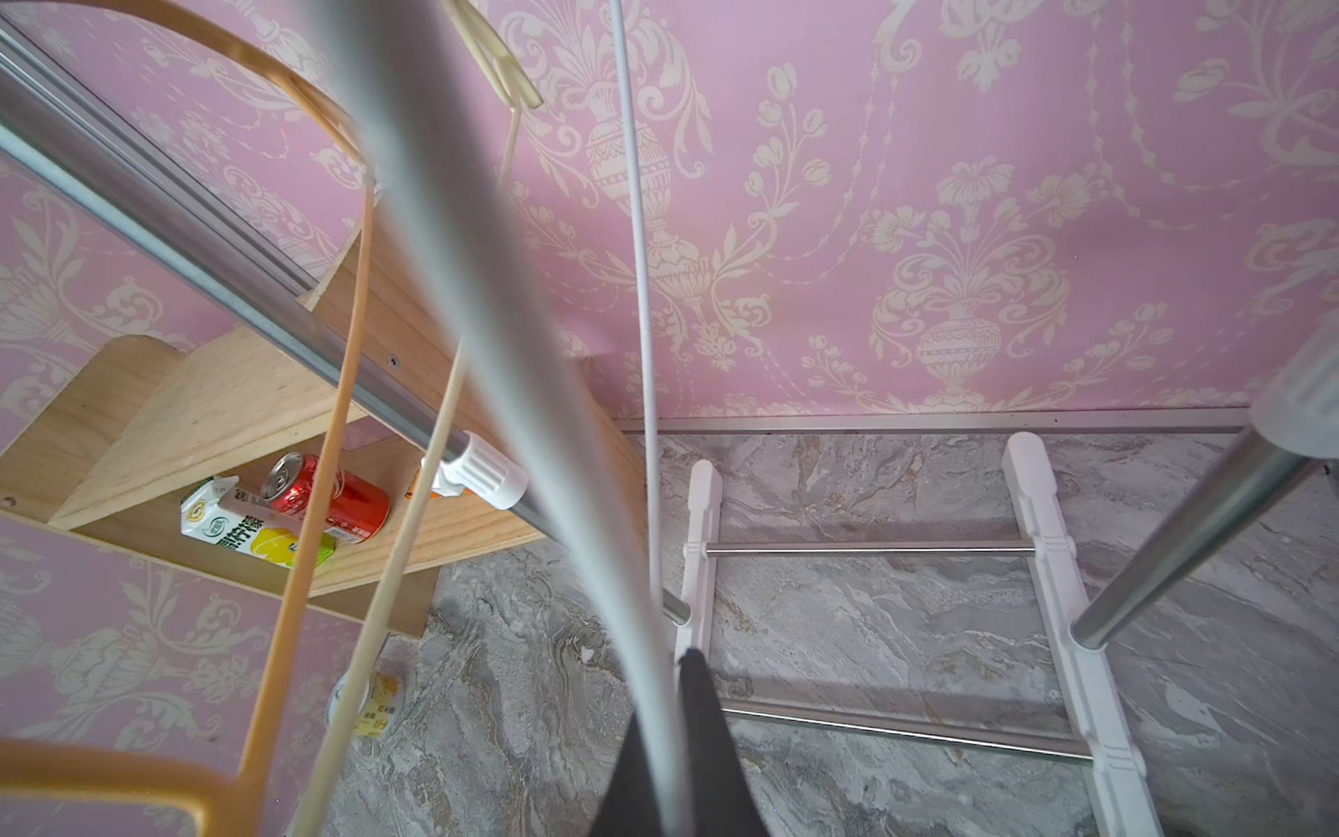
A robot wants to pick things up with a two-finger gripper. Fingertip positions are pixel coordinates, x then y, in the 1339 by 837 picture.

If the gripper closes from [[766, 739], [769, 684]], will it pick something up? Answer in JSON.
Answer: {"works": true}

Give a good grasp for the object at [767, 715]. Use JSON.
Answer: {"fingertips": [[810, 694], [810, 740]]}

